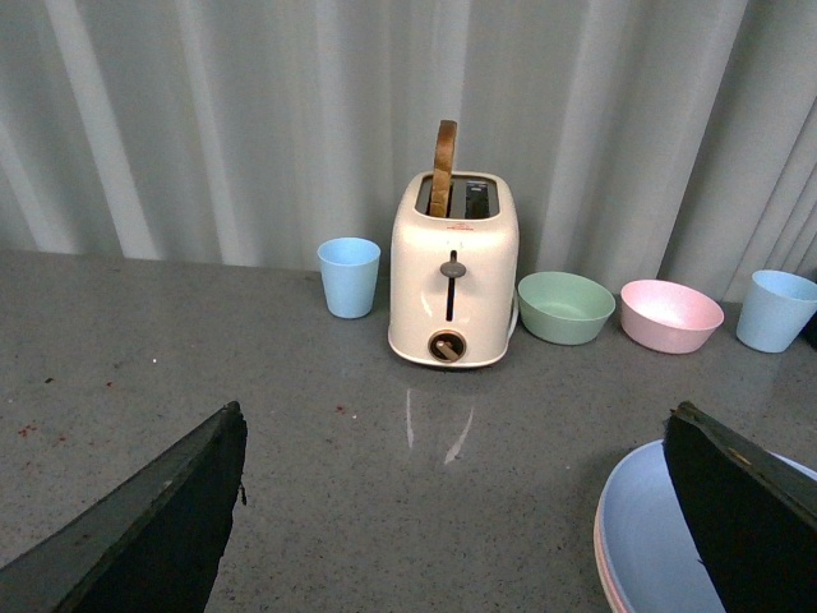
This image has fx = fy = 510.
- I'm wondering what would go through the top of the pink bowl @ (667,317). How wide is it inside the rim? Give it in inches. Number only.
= 4.3
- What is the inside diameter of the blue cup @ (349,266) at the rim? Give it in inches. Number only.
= 2.9
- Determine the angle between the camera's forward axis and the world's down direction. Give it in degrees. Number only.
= 60
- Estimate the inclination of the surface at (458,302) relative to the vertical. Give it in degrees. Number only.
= 3
